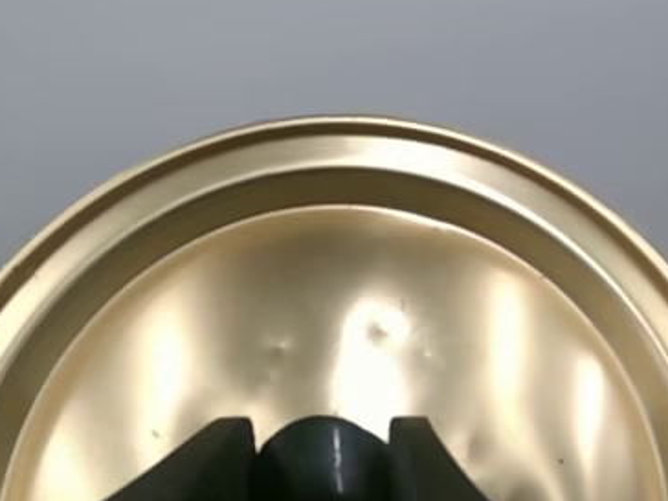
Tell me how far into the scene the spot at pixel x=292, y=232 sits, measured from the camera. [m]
0.167 metres

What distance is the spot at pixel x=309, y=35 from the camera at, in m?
0.396 metres

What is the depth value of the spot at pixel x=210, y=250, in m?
0.167 metres

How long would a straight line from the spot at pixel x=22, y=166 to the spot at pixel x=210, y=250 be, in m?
0.295 metres

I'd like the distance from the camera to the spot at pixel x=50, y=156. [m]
0.417 metres

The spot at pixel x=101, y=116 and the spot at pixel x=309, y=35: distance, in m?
0.123 metres

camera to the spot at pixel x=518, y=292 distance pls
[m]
0.157 metres

